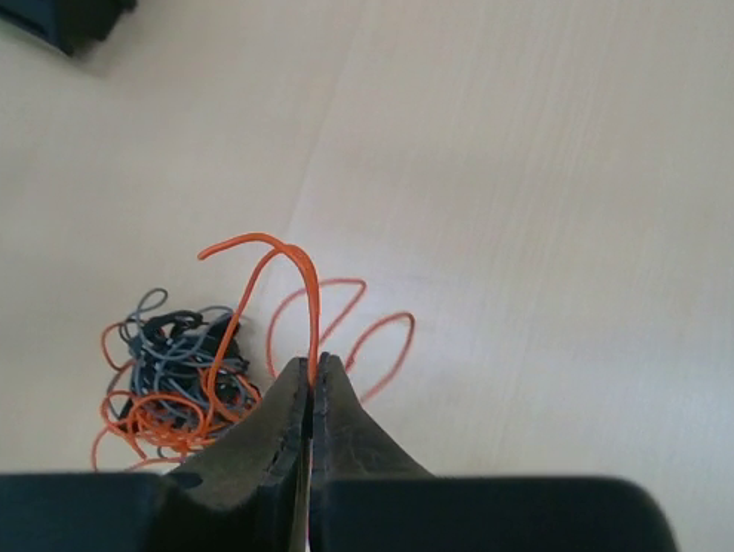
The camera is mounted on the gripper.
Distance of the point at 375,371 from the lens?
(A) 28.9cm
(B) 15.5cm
(A) 28.9cm

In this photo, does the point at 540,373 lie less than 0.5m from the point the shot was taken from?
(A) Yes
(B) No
(A) Yes

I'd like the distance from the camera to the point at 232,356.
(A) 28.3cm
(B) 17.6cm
(A) 28.3cm

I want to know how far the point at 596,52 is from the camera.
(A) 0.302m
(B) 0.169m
(A) 0.302m

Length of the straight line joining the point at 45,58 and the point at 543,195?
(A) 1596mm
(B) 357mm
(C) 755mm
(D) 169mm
(B) 357mm

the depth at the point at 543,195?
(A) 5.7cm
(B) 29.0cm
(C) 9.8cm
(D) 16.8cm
(B) 29.0cm

